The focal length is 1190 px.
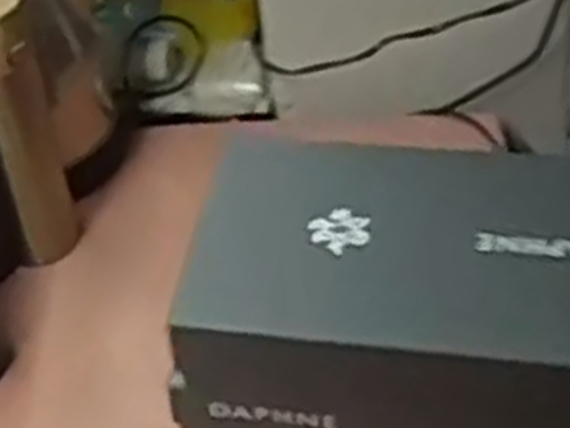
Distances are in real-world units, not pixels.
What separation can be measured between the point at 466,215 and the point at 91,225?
1.249 ft

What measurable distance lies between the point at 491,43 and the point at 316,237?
1.176 feet

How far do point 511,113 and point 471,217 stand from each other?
417 mm

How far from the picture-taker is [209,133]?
1037mm

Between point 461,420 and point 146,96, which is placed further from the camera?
point 146,96

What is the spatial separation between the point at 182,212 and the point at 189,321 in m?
0.321

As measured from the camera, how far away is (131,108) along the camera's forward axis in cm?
105.9

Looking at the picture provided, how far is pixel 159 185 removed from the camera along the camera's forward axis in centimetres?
97.5

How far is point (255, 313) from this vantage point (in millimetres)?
636

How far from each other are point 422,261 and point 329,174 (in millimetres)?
76

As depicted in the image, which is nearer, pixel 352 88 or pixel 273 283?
pixel 273 283

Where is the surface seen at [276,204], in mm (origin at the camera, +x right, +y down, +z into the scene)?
(-5, -6, 686)

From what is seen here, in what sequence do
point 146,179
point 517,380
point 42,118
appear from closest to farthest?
point 517,380, point 42,118, point 146,179

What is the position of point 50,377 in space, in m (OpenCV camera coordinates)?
(-0.172, 0.120, 0.867)

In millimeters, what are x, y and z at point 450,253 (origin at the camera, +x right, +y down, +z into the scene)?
(90, 22, 664)

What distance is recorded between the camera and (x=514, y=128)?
108.6 centimetres

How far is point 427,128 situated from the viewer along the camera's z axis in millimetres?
1070

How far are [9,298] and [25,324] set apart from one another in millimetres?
31

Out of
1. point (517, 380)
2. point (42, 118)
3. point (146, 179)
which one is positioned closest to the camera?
point (517, 380)

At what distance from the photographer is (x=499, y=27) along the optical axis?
0.951 metres

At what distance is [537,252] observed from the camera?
663mm

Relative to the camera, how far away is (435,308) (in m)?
0.636

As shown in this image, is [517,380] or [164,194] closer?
[517,380]
